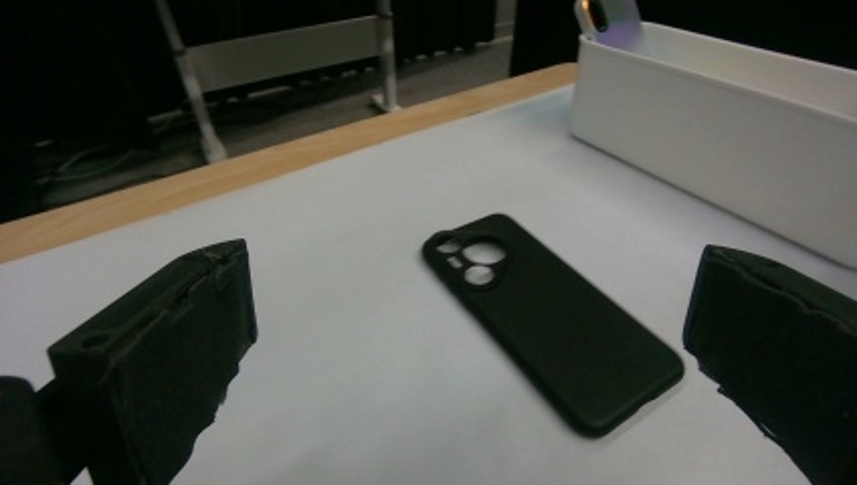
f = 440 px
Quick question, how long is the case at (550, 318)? 15.8 cm
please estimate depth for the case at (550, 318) 25.5 cm
